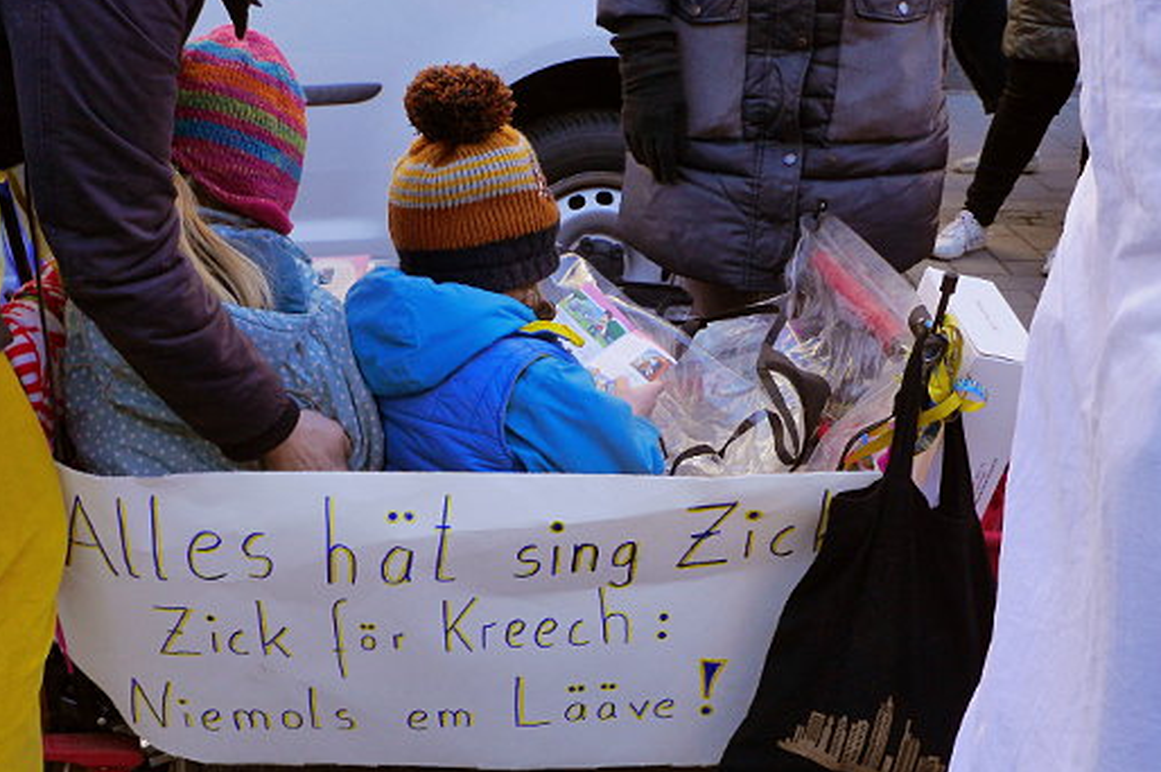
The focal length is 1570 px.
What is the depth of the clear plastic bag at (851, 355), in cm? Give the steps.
Edge pixels: (849, 226), (814, 469)
True span ~ 35.4 cm
Span in the image = sqrt((849 - 814)**2 + (469 - 226)**2) = 246 px
Distance from the camera = focal length * true span / span in the image = 1570 * 35.4 / 246 = 225.9 cm
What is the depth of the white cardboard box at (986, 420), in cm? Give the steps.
Edge pixels: (924, 270), (988, 504)
True span ~ 32.9 cm
Span in the image = sqrt((988 - 924)**2 + (504 - 270)**2) = 243 px
Distance from the camera = focal length * true span / span in the image = 1570 * 32.9 / 243 = 212.6 cm
